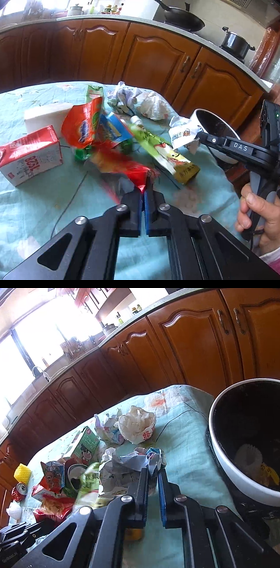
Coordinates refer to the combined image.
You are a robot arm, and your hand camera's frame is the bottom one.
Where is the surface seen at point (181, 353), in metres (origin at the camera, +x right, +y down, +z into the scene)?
(0.206, -0.394, 0.613)

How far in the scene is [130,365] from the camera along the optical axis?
1.05 metres

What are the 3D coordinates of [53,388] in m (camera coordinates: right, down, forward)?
(-0.868, -0.402, 1.118)

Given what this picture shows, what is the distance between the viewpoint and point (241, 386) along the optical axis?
16.3cm

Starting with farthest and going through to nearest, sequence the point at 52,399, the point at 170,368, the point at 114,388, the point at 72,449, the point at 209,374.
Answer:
the point at 114,388
the point at 52,399
the point at 170,368
the point at 209,374
the point at 72,449

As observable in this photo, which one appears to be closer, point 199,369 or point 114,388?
point 199,369

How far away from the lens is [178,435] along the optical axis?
17.9 centimetres

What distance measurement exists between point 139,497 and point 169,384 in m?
0.90

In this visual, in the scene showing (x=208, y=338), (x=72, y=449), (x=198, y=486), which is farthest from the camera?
(x=208, y=338)

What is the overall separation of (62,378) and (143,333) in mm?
916

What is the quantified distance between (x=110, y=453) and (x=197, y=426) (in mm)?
119

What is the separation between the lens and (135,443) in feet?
0.66

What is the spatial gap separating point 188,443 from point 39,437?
1516mm

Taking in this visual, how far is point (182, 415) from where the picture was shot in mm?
206

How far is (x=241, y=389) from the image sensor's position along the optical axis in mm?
165

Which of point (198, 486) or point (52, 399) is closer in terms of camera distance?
point (198, 486)

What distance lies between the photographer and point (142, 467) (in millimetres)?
119

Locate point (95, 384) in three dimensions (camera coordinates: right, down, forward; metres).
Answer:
(-0.473, -0.459, 1.335)

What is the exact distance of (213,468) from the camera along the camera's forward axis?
12.1cm

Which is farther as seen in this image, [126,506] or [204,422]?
[204,422]

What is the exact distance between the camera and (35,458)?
0.49 metres

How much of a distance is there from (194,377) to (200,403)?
52.3 centimetres

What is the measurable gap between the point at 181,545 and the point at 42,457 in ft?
1.81
